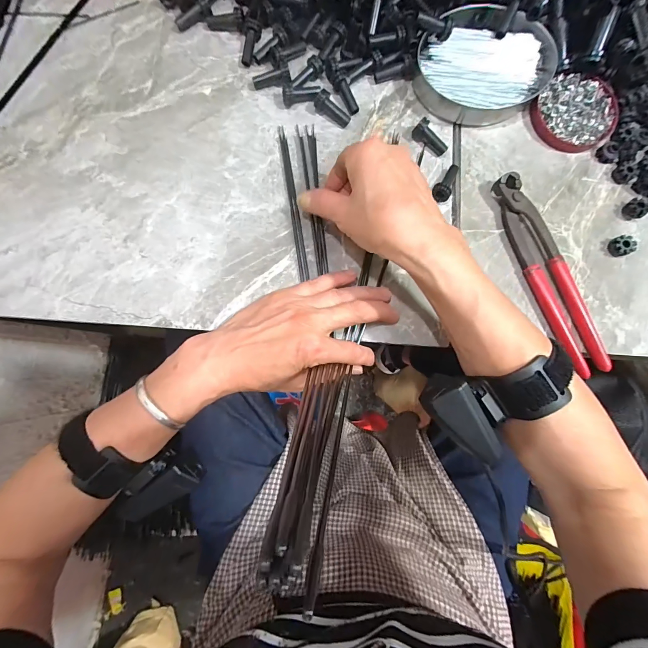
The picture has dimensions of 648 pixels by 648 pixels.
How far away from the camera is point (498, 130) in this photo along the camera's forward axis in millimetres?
335

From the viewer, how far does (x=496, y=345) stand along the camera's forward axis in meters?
0.221

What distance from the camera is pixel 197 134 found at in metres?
0.319

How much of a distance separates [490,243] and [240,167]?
0.839 feet

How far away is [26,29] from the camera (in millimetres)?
323

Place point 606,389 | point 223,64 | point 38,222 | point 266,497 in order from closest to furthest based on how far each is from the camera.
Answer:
point 38,222, point 223,64, point 266,497, point 606,389

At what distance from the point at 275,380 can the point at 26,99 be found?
368 millimetres

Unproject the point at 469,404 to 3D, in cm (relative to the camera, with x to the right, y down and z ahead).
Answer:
(10.3, 5.7, 23.0)

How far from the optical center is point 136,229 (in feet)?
1.002

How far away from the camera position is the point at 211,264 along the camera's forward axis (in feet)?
0.996

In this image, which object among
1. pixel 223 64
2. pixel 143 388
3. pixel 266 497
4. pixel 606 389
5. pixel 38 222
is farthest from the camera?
pixel 606 389

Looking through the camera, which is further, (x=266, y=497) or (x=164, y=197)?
(x=266, y=497)

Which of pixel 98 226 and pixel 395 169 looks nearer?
pixel 395 169

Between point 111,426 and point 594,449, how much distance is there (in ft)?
1.112

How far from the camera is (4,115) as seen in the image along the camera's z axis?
12.37 inches

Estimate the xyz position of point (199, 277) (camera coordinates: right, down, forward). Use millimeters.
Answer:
(-115, -43, 303)

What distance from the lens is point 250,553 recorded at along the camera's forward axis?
39.1 centimetres

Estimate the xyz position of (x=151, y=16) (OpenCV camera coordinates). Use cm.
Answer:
(-17.6, -31.3, 33.1)

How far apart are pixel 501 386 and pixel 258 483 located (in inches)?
13.26

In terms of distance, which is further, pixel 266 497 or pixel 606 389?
pixel 606 389

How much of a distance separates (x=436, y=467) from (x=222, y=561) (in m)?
0.295

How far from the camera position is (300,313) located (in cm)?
25.9

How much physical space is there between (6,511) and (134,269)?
0.202 m
